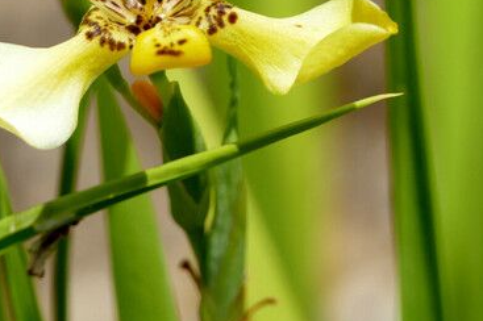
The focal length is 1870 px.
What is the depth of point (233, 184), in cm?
27.7
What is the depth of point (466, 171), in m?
0.40
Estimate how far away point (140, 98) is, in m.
0.28
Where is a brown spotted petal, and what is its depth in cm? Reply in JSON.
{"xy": [294, 36], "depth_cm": 26.5}
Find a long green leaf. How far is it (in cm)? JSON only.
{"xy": [92, 204], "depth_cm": 25.0}
